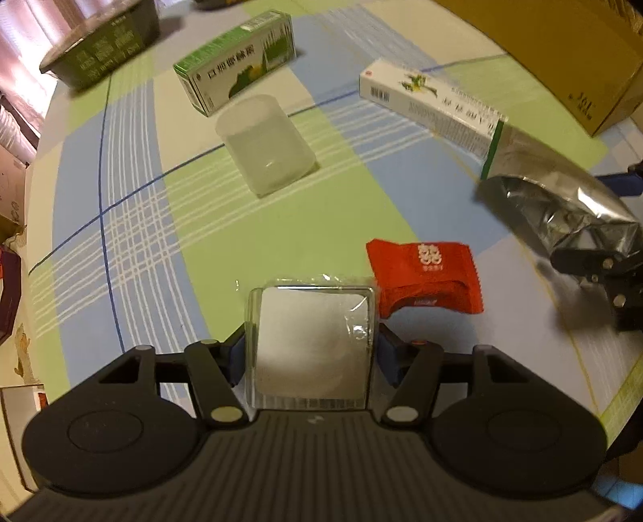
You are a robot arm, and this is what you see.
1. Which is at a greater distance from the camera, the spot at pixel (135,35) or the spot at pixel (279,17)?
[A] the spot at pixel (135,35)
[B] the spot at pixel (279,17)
A
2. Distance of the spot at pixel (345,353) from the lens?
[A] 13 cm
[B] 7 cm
A
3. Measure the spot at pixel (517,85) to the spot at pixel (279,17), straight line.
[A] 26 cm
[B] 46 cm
A
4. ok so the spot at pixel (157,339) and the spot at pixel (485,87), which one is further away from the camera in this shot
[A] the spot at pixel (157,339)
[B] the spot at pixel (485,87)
B
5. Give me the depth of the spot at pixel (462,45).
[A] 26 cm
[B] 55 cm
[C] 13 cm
A
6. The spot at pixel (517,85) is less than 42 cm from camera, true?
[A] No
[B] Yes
B
